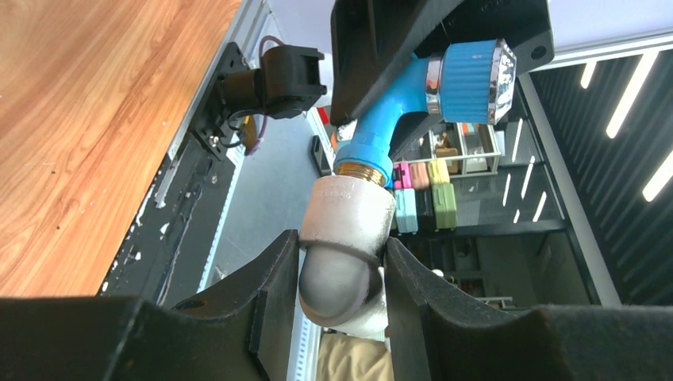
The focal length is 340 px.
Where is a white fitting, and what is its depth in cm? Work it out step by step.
Pixel: (351, 205)
Edge pixels: (339, 330), (350, 177)
Span in the image = √((350 − 339)² + (330 − 177)²) = 153 px
Physical span ≈ 6.1 cm
Distance from the camera = focal length × physical span ÷ span in the image = 340 × 6.1 ÷ 153 = 13.6 cm
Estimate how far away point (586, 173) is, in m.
3.85
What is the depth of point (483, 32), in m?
0.19
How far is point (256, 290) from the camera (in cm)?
8.2
